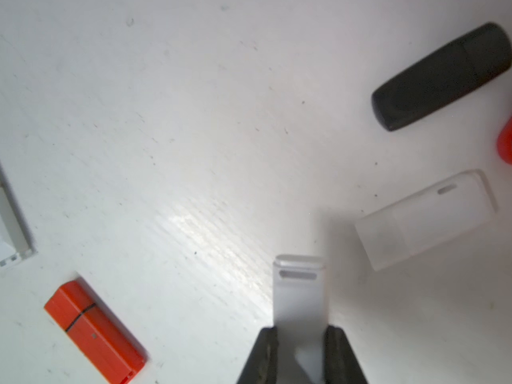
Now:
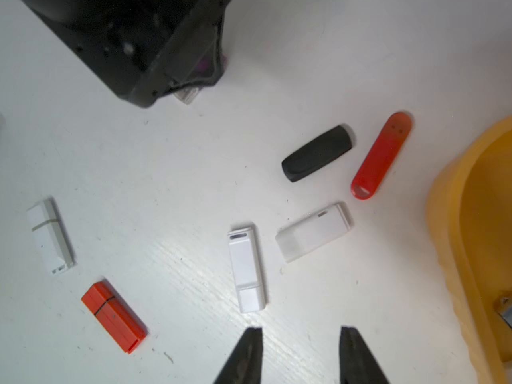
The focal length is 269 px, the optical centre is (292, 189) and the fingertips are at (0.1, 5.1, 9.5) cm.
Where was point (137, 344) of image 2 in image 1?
[132, 376]
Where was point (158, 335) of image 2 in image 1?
[163, 363]
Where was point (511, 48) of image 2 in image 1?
out of view
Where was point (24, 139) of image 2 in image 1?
out of view
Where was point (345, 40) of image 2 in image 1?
out of view
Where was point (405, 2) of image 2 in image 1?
out of view
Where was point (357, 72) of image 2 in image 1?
out of view
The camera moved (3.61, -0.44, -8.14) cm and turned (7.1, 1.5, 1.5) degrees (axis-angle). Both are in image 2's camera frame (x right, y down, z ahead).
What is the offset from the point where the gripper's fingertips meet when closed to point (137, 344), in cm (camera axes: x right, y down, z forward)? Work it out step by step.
Same point in image 1: (132, 376)
Lens distortion: small
With the camera's turn undone = (132, 376) rotated by (-7.1, -1.5, -1.5) degrees = (111, 439)
Disparity in y = 439 - 344 = 95 px
Pixels from centre = 439 - 189 = 250 px
Depth = (focal length × move down - pixels from centre × move ahead) / disparity = (269 × (-0.44) - 250 × (-8.14)) / 95 = (-118.36 - (-2035)) / 95 = 1916.64 / 95 = 20.2 cm
Right of the camera ≈ -11.7 cm
Down from the camera ≈ 10.9 cm
Offset = (right, down, depth) - fingertips = (-11.7, 10.9, 20.2) - (0.1, 5.1, 9.5) = (-11.8, 5.8, 10.7) cm
Between the fingers? no
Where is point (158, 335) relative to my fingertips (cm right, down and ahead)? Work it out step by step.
Same point in image 1: (163, 363)
Lens distortion: small
With the camera's turn undone = (163, 363) rotated by (-7.1, -1.5, -1.5) degrees = (147, 422)
Disparity in y = 422 - 335 = 87 px
Pixels from centre = 422 - 189 = 233 px
Depth = (focal length × move down - pixels from centre × move ahead) / disparity = (269 × (-0.44) - 233 × (-8.14)) / 87 = (-118.36 - (-1896.62)) / 87 = 1778.26 / 87 = 20.4 cm
Right of the camera ≈ -10.2 cm
Down from the camera ≈ 10.3 cm
Offset = (right, down, depth) - fingertips = (-10.2, 10.3, 20.4) - (0.1, 5.1, 9.5) = (-10.3, 5.2, 10.9) cm
Between the fingers? no
